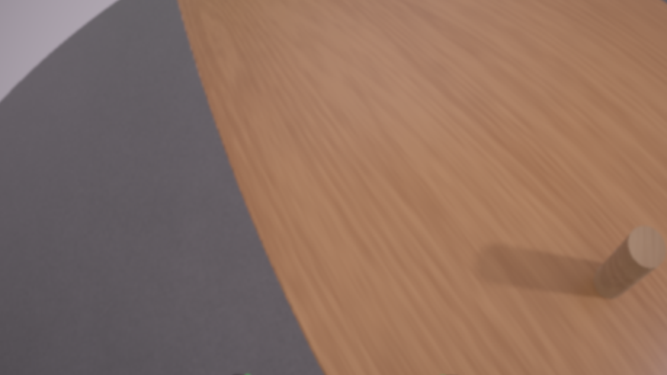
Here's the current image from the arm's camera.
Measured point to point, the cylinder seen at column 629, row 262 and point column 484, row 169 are 0.131 m apart.
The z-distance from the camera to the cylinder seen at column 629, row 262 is 0.150 m.
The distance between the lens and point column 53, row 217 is 1.616 m.
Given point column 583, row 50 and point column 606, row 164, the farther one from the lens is point column 583, row 50.
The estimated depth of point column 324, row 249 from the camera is 0.265 m.
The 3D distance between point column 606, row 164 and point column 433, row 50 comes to 0.198 m.
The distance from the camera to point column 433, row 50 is 0.349 m.
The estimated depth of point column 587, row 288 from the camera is 0.195 m.
